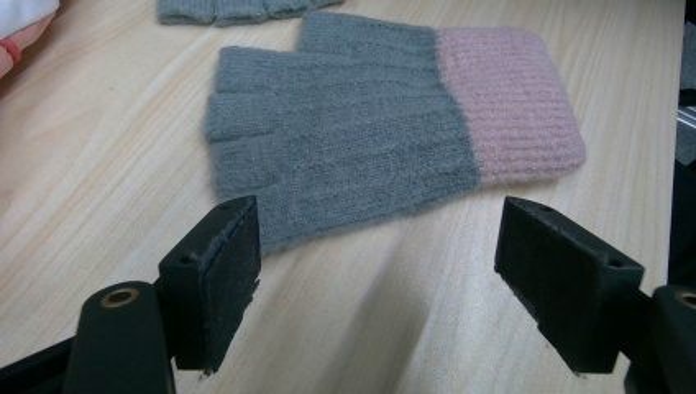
farther of the point at <337, 79> and the point at <230, 319> ... the point at <337, 79>
the point at <406, 112> range from camera ... 0.160m
measured depth of the point at <478, 312> ... 0.129m
the point at <343, 281>–the point at <478, 312> distance ... 0.050m
range to the point at <255, 181> ... 0.139m
the point at <327, 153> camera depth ... 0.147m
range to the point at <343, 281> ... 0.128m
